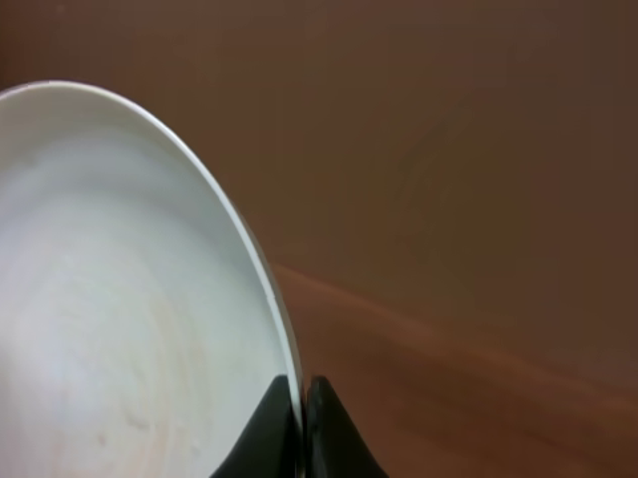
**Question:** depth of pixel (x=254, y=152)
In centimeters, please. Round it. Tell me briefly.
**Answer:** Relative to the camera, pixel (x=254, y=152) sits at a depth of 45 centimeters.

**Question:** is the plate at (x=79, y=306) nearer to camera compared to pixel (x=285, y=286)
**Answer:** yes

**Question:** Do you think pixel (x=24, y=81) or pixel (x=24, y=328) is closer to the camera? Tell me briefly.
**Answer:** The nearer to the camera, of pixel (x=24, y=81) and pixel (x=24, y=328), is pixel (x=24, y=328).

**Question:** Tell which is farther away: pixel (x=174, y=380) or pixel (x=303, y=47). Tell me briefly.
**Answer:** Of pixel (x=174, y=380) and pixel (x=303, y=47), the more distant from the viewpoint is pixel (x=303, y=47).

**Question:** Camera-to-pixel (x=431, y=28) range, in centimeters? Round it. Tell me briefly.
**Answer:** Pixel (x=431, y=28) sits 33 centimeters from the camera.

